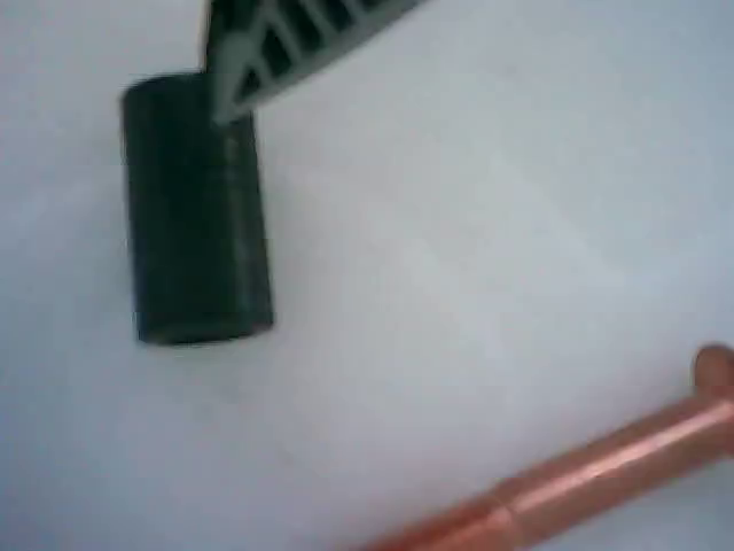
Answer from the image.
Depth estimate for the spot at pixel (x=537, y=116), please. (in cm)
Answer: The depth of the spot at pixel (x=537, y=116) is 19.5 centimetres.
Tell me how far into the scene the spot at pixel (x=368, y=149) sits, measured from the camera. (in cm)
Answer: The spot at pixel (x=368, y=149) lies at roughly 19.9 centimetres from the camera.
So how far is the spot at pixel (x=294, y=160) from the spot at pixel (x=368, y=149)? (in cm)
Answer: The vector from the spot at pixel (x=294, y=160) to the spot at pixel (x=368, y=149) has a length of 2.9 centimetres.
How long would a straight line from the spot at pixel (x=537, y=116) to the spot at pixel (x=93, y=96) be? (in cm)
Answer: Measured in 3D, the distance from the spot at pixel (x=537, y=116) to the spot at pixel (x=93, y=96) is 16.5 centimetres.
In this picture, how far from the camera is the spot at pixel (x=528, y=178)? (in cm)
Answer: From the viewpoint of this photo, the spot at pixel (x=528, y=178) is 19.5 centimetres away.
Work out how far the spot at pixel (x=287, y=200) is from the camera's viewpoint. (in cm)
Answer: The depth of the spot at pixel (x=287, y=200) is 19.7 centimetres.
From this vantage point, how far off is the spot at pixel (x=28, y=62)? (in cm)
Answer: The spot at pixel (x=28, y=62) has a depth from the camera of 19.2 centimetres.
